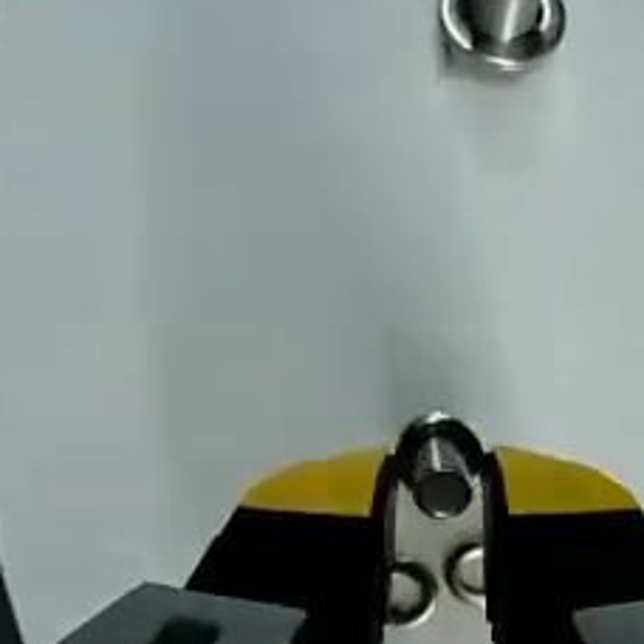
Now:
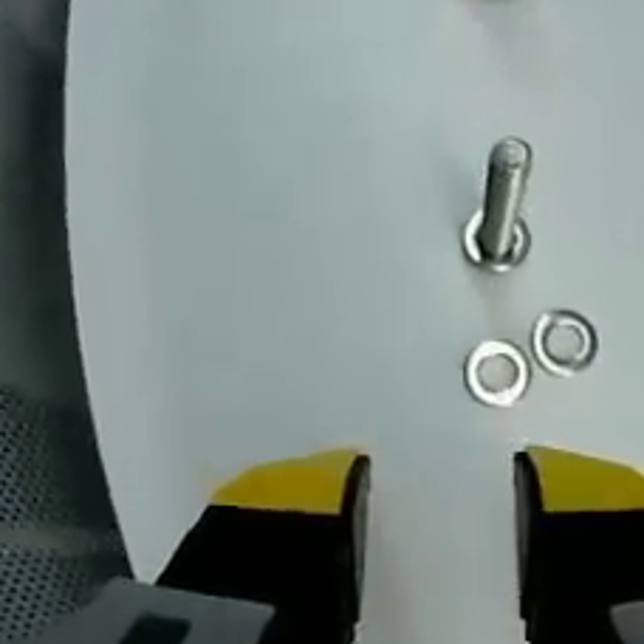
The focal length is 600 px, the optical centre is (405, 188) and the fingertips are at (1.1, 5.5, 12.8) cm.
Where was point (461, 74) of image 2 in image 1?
[442, 173]
